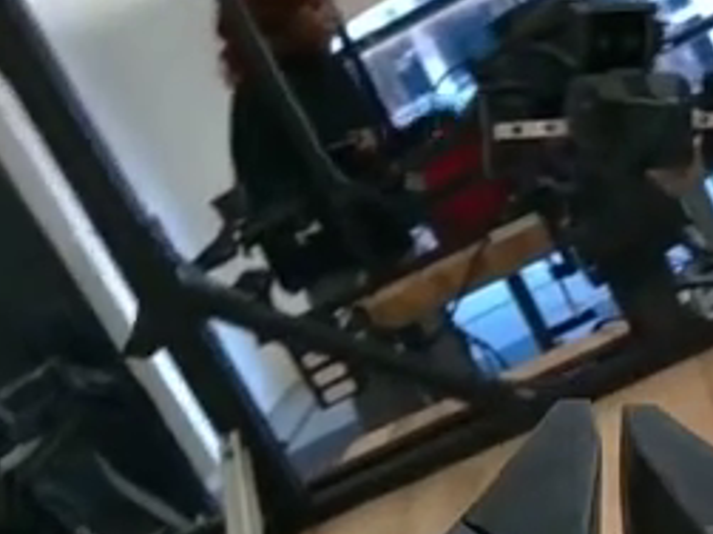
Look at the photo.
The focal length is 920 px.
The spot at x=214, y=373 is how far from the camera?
2.6 ft

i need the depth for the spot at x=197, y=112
13.5 ft

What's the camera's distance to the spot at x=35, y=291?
11.1 ft

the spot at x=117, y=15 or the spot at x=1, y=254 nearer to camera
the spot at x=1, y=254

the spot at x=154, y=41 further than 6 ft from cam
yes

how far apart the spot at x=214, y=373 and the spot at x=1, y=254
9.2 ft

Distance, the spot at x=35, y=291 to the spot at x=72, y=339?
0.8 ft

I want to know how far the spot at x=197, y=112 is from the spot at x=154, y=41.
1.1 ft

